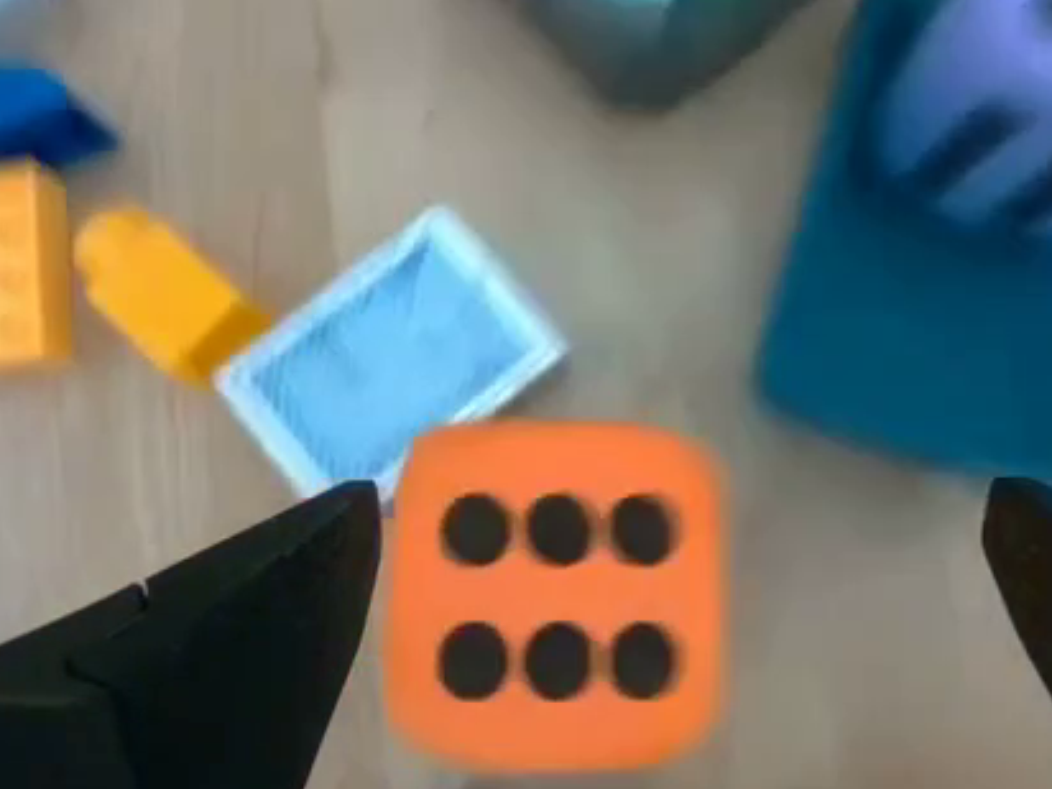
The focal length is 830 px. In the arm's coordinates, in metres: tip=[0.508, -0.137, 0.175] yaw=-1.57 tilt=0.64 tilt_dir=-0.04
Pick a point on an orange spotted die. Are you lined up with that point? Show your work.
Orange spotted die: pixel (555, 557)
Where the gripper would land if lowered vertically: (637, 552)
Gap right in the image ≈ -0.019 m
Gap up in the image ≈ -0.001 m
Image right, in the arm's axes = (cos(yaw), sin(yaw)) = (cos(-1.57), sin(-1.57)) = (0.001, -1.000)
Image up, in the arm's axes = (-sin(yaw), cos(yaw)) = (1.000, 0.001)
Move = gap right · image right + gap up · image up = -0.019 · (0.001, -1.000) + (-0.001) · (1.000, 0.001) = (-0.001, 0.019) m
Goal = tip + move = (0.508, -0.137) + (-0.001, 0.019) = (0.507, -0.118) m
Length of the move = √((-0.001)² + 0.019²) = 0.019 m
Lined up (within 0.02 m)? 0.019 < 0.02, so yes
